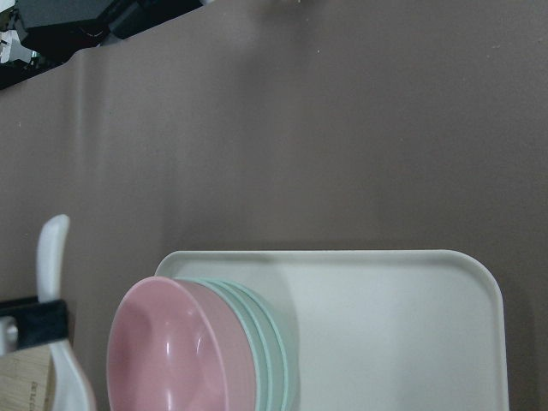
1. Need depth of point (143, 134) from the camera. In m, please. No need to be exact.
0.47 m
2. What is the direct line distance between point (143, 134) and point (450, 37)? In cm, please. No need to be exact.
33 cm
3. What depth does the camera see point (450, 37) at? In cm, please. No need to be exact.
31 cm
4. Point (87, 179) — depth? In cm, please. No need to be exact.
50 cm
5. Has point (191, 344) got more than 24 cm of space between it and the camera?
yes
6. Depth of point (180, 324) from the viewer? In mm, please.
311 mm
